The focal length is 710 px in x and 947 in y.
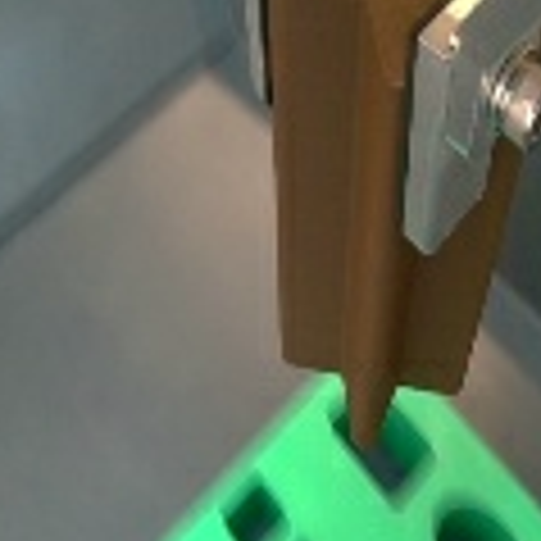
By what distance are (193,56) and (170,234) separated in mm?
134

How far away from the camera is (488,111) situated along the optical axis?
108 millimetres

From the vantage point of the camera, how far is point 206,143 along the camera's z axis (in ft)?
1.817

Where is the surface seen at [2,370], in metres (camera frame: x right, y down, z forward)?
(-0.175, 0.050, 0.476)

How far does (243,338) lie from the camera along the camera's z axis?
18.68 inches

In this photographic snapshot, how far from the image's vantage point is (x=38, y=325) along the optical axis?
19.30 inches

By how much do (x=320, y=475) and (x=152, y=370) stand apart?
14.2 centimetres

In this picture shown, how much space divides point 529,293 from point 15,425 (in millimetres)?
339

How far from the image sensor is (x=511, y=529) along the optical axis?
35.6 cm

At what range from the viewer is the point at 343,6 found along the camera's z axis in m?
0.127

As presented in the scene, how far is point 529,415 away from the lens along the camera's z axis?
435 millimetres

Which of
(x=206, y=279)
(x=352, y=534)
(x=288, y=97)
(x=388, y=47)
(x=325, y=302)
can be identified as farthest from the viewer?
(x=206, y=279)

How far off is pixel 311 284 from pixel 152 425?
29.7cm

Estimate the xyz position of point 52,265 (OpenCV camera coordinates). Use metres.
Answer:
(-0.153, -0.002, 0.512)

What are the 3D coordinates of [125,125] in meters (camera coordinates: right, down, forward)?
(-0.113, -0.086, 0.567)

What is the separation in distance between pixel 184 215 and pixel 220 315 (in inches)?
2.84

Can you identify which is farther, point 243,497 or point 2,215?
point 2,215

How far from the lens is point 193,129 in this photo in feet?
1.837

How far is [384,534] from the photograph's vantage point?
1.181ft

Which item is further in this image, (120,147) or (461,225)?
(120,147)

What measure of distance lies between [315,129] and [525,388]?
34.3 cm

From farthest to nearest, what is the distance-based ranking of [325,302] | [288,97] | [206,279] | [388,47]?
1. [206,279]
2. [325,302]
3. [288,97]
4. [388,47]
